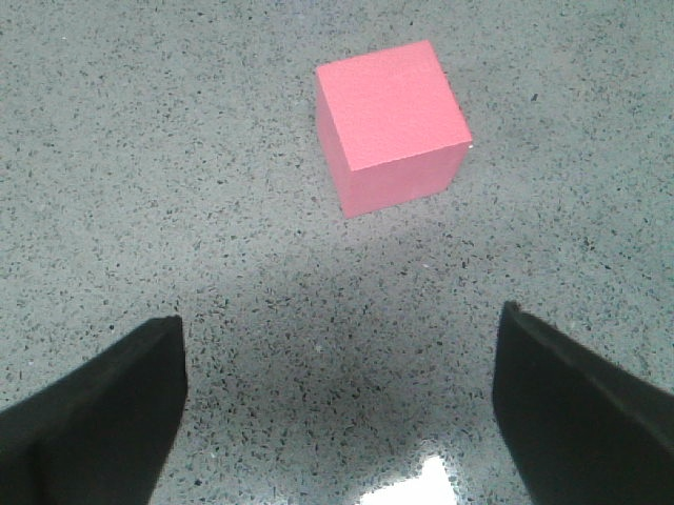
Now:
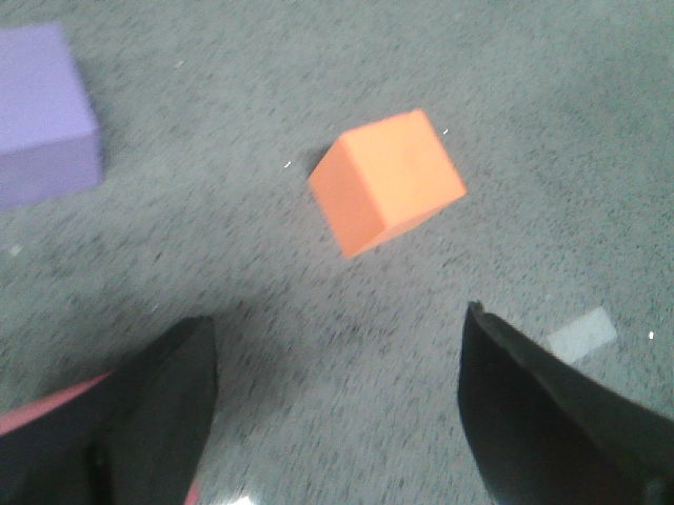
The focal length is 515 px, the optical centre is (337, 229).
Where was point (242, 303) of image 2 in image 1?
[486, 62]
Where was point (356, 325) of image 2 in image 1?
[602, 87]
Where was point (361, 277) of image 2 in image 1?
[606, 46]
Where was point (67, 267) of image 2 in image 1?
[340, 28]
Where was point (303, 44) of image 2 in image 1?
out of view
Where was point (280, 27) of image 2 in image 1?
out of view
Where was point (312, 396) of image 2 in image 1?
[557, 142]
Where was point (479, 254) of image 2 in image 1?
out of view
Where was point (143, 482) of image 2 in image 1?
on the gripper
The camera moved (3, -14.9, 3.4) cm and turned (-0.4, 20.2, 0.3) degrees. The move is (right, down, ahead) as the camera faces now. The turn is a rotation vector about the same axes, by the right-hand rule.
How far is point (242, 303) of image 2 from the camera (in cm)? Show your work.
Same point in image 1: (486, 62)
Lens distortion: small
Without the rotation = (486, 62) rotated by (0.4, -20.2, -0.3) degrees = (300, 64)
Disparity in y = 64 - 303 = -239 px
Pixels from centre = 64 - 229 = -165 px
Depth = (focal length * move down - pixels from centre * move ahead) / disparity = (515 * (-14.9) - (-165) * 3.4) / (-239) = (-7673.5 - (-561)) / (-239) = -7112.5 / (-239) = 29.8 cm
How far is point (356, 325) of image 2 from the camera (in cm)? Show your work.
Same point in image 1: (602, 87)
Lens distortion: small
Without the rotation = (602, 87) rotated by (0.4, -20.2, -0.3) degrees = (400, 97)
Disparity in y = 97 - 325 = -228 px
Pixels from centre = 97 - 229 = -132 px
Depth = (focal length * move down - pixels from centre * move ahead) / disparity = (515 * (-14.9) - (-132) * 3.4) / (-228) = (-7673.5 - (-448.8)) / (-228) = -7224.7 / (-228) = 31.7 cm
